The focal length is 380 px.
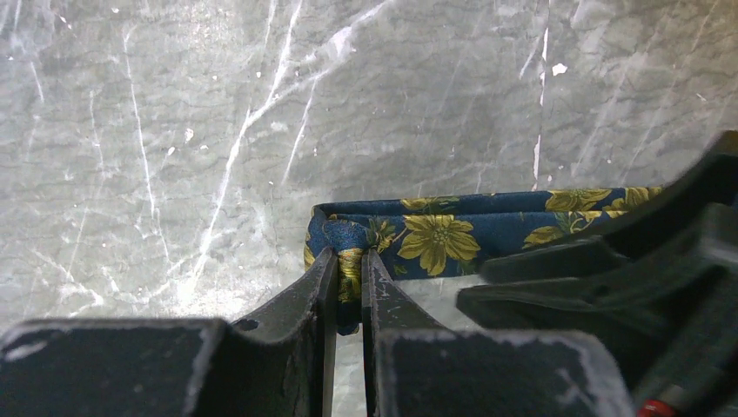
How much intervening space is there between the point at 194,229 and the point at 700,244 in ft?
0.694

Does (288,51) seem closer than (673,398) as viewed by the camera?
No

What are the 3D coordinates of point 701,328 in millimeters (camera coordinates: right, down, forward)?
(88, 31, 98)

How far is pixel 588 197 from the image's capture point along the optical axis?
20.9cm

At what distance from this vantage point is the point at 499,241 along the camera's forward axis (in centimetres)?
20.0

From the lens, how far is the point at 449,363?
0.105 feet

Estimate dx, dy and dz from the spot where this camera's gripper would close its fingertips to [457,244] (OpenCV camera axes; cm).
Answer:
(5.3, 0.0, 4.9)

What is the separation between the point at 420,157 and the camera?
209mm

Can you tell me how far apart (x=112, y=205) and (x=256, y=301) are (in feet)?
0.306

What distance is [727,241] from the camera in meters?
0.088

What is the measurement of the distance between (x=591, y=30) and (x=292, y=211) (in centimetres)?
19.4

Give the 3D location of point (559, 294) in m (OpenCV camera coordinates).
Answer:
(0.070, 0.031, 0.137)

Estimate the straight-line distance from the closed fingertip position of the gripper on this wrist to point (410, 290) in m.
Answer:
0.078

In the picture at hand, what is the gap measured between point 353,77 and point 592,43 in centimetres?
13.4

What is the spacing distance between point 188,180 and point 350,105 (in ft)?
0.317

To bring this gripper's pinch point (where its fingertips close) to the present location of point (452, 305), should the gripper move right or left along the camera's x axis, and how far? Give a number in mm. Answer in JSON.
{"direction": "right", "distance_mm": 55}

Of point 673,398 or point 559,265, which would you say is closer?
point 673,398

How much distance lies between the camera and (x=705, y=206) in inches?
4.94

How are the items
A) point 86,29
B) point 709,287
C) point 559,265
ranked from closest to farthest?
point 709,287, point 559,265, point 86,29

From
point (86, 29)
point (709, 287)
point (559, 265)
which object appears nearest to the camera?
point (709, 287)

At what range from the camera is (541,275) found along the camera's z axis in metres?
0.179

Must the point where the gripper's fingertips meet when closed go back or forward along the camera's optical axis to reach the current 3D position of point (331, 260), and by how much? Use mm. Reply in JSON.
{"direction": "back", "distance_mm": 24}

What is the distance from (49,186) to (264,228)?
0.382ft

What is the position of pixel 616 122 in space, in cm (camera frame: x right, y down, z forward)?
(14.2, -5.0, 21.3)

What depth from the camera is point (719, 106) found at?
0.215 metres

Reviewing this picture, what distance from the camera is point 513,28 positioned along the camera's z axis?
0.204 metres
